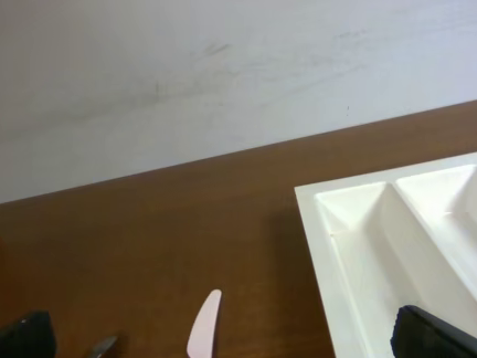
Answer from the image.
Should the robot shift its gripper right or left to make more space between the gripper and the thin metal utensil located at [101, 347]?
Right
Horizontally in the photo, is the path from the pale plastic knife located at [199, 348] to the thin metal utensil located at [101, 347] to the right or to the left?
Left
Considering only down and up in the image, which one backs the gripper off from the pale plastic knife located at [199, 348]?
Up
